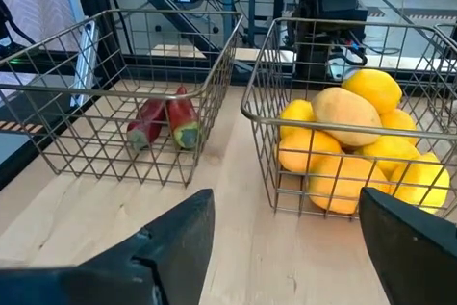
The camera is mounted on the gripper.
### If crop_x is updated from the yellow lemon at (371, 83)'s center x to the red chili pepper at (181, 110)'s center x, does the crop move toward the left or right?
left

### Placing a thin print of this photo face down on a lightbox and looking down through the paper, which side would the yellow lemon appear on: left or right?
left

